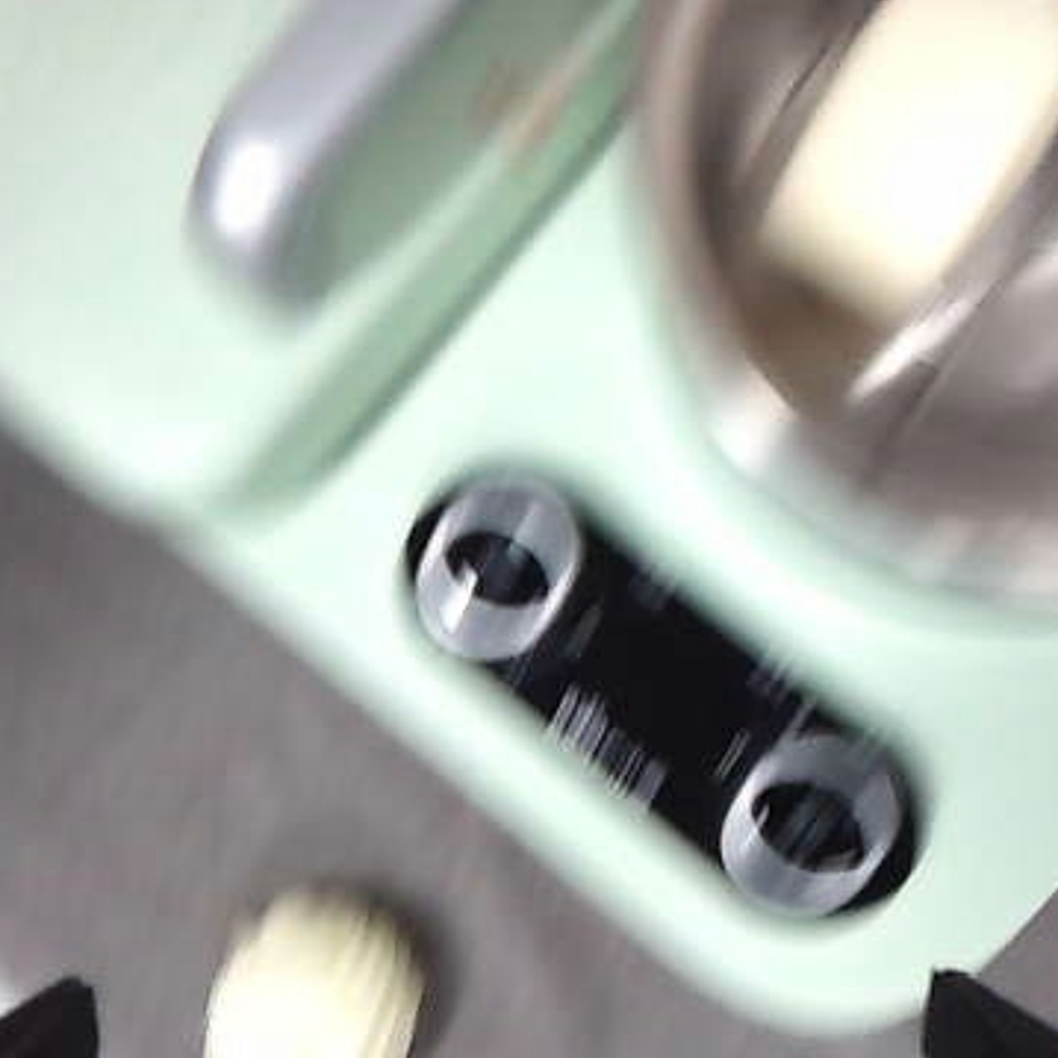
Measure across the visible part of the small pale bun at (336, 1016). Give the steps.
Real size ≈ 5.4 cm
Opposite edges: (211, 996), (415, 1030)
Size in pixels = √((415 − 211)² + (1030 − 996)²) = 207 px
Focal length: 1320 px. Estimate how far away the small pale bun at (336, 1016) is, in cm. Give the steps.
Distance = focal length × real size ÷ size in pixels = 1320 × 5.4 ÷ 207 = 34.4 cm
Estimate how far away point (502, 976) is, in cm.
35.7
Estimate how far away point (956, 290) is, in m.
0.239
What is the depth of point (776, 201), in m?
0.236
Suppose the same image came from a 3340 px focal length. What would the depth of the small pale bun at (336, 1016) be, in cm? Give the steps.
Distance = focal length × real size ÷ size in pixels = 3340 × 5.4 ÷ 207 = 87.1 cm
